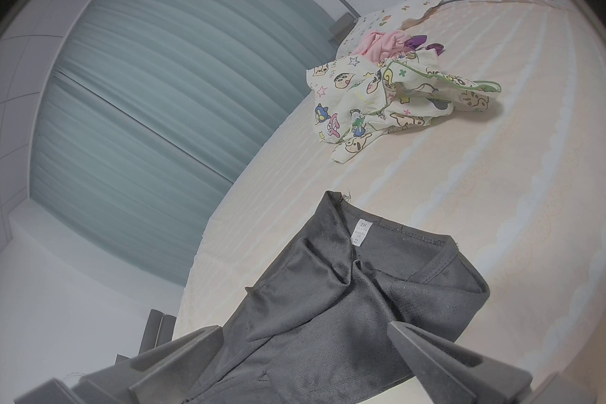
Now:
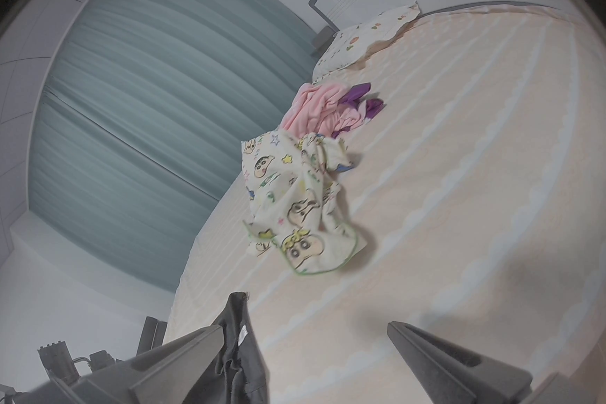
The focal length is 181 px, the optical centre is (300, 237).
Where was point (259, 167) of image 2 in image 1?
[340, 80]
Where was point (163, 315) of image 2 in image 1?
[170, 307]
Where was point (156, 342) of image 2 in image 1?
[161, 336]
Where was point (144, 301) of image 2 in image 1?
[149, 293]
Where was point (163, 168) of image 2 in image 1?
[176, 148]
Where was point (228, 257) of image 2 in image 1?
[283, 194]
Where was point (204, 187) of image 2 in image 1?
[219, 169]
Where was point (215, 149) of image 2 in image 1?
[232, 127]
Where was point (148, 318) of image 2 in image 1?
[152, 311]
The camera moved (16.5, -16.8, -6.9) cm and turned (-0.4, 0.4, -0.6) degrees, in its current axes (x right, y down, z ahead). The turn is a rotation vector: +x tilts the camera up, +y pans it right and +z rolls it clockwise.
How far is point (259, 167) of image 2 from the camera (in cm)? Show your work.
Match in image 1: (340, 80)
Lens distortion: too large to triangulate
Depth by eye ≈ 35.1 cm
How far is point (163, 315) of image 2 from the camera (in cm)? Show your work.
Match in image 1: (170, 307)
Lens distortion: too large to triangulate
Depth by eye ≈ 193.3 cm
